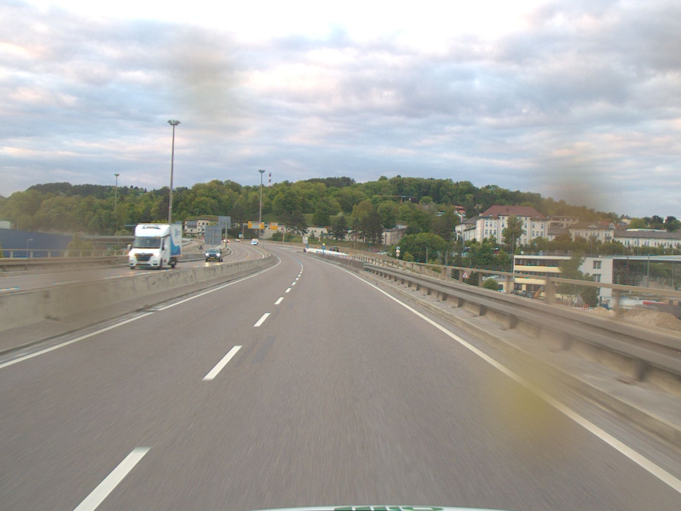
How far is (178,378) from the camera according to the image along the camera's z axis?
842cm

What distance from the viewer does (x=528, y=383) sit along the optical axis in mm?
8254

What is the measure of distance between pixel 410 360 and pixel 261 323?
5.65 m

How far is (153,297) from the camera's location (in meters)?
20.7

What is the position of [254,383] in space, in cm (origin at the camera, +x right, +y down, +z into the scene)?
(-100, 143, 810)

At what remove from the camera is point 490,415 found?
6.49 m

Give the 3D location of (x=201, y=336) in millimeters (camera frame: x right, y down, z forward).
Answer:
(-2601, 1432, 12876)

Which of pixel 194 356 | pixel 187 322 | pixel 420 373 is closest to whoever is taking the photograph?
pixel 420 373

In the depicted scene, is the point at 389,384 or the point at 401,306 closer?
the point at 389,384

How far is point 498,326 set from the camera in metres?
13.0

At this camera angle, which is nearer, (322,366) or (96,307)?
(322,366)

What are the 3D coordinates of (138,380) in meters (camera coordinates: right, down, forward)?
(-2.44, 1.43, 8.36)

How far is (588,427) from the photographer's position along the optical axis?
20.1 feet

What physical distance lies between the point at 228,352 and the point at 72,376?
2697mm

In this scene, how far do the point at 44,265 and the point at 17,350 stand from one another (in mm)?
28007

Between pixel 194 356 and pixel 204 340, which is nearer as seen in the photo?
pixel 194 356

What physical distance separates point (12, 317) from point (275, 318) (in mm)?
5783

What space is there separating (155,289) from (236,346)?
1152cm

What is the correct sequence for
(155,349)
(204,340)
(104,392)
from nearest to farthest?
(104,392), (155,349), (204,340)

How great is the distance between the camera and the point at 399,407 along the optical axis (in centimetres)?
695

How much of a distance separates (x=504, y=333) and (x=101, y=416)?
7.39 m

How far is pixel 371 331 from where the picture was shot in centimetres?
1355

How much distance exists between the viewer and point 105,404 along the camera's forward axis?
6.99 m
